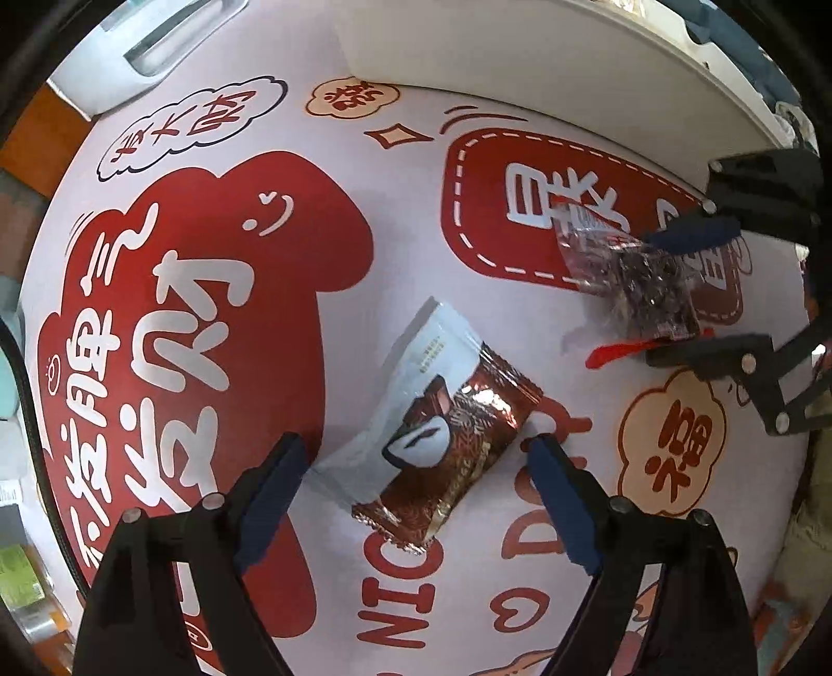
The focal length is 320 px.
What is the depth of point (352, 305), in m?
0.125
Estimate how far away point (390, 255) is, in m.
0.127
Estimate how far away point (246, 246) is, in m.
0.129
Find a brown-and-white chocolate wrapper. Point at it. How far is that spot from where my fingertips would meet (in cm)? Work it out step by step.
Where the fingertips would meet: at (413, 435), depth ≈ 13.1 cm
Brown-and-white chocolate wrapper: at (437, 432), depth ≈ 11.4 cm
Forward = object depth − fingertip depth = 11.4 − 13.1 = -1.7 cm
Right of the fingertips ≈ 0.9 cm
Down from the fingertips ≈ -0.6 cm
Total distance = √(forward² + right² + down²) = √((-1.7)² + 0.9² + (-0.6)²) = 2.0 cm
